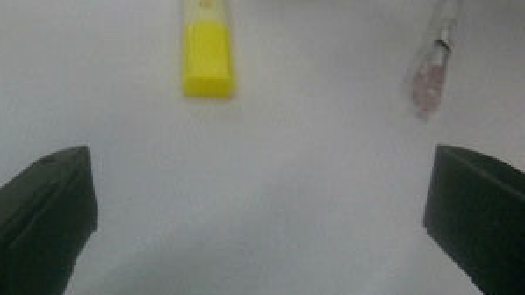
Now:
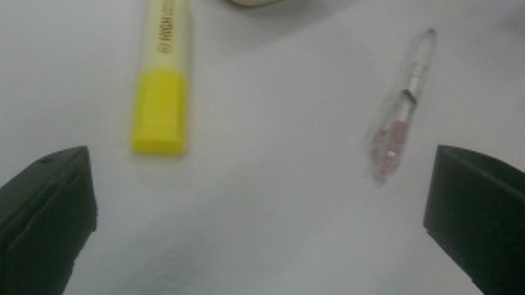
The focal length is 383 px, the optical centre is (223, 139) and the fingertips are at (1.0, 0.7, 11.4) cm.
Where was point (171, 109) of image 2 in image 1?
[219, 52]
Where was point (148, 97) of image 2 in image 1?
[196, 43]
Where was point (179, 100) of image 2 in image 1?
[226, 46]
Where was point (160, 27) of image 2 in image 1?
out of view
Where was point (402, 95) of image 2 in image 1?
[436, 44]
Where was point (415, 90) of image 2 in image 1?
[447, 40]
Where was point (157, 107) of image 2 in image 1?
[205, 51]
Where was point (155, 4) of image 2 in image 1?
out of view
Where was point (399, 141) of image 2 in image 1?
[438, 81]
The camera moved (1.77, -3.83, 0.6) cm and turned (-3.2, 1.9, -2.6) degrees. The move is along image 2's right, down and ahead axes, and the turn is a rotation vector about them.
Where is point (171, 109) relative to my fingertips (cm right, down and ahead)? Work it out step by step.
Same point in image 1: (219, 52)
Lens distortion: small
With the camera's turn undone = (219, 52) rotated by (3.2, -1.9, 2.6) degrees = (211, 29)
Disparity in y = 29 - 109 = -80 px
Pixels from centre = 29 - 139 = -110 px
Depth = (focal length * move down - pixels from centre * move ahead) / disparity = (383 * (-3.83) - (-110) * 0.6) / (-80) = (-1466.89 - (-66)) / (-80) = -1400.89 / (-80) = 17.5 cm
Right of the camera = (x - centre x) * depth / focal length = (171 - 223) * 17.5 / 383 = -2.4 cm
Down from the camera = (y - centre y) * depth / focal length = (109 - 139) * 17.5 / 383 = -1.4 cm
Offset = (right, down, depth) - fingertips = (-2.4, -1.4, 17.5) - (1.0, 0.7, 11.4) = (-3.4, -2.1, 6.1) cm
Between the fingers? no
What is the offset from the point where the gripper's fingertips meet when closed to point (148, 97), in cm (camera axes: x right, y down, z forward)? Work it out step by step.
Same point in image 1: (196, 43)
Lens distortion: small
With the camera's turn undone = (196, 43) rotated by (3.2, -1.9, 2.6) degrees = (188, 18)
Disparity in y = 18 - 97 = -79 px
Pixels from centre = 18 - 139 = -121 px
Depth = (focal length * move down - pixels from centre * move ahead) / disparity = (383 * (-3.83) - (-121) * 0.6) / (-79) = (-1466.89 - (-72.6)) / (-79) = -1394.29 / (-79) = 17.6 cm
Right of the camera = (x - centre x) * depth / focal length = (148 - 223) * 17.6 / 383 = -3.4 cm
Down from the camera = (y - centre y) * depth / focal length = (97 - 139) * 17.6 / 383 = -1.9 cm
Offset = (right, down, depth) - fingertips = (-3.4, -1.9, 17.6) - (1.0, 0.7, 11.4) = (-4.4, -2.6, 6.2) cm
Between the fingers? no
